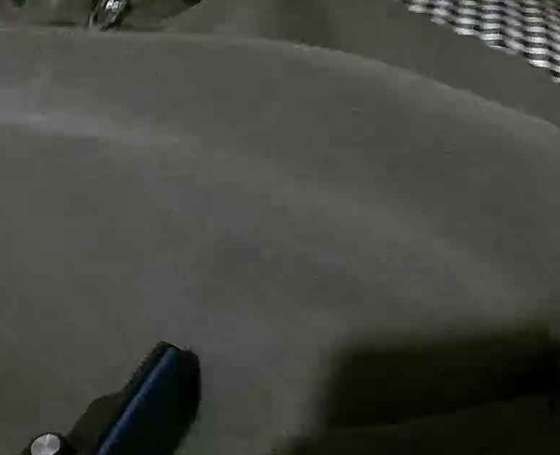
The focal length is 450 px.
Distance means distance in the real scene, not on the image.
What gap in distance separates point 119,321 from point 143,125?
0.06 meters

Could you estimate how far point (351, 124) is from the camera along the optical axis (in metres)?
0.12

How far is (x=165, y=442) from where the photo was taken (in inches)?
3.60

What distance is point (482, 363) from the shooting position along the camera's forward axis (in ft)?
0.32

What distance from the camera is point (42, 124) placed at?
15.0 cm

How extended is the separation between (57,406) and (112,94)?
0.334 ft

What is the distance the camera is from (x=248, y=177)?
0.419ft

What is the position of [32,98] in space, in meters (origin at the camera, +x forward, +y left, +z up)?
(0.154, 0.102, 0.050)

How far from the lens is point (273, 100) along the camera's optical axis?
0.427ft

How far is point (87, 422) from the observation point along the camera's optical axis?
0.08 metres

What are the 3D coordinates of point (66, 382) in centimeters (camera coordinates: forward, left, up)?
(11.0, 6.3, -4.2)

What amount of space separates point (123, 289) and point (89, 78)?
0.266 ft

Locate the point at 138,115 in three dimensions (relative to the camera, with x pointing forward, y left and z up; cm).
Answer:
(14.1, 4.9, 3.7)

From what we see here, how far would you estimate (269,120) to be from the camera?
0.425 ft

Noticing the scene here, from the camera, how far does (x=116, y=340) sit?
11.4 centimetres

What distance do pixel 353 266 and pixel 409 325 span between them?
21 millimetres

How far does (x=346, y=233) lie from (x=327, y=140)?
28 mm
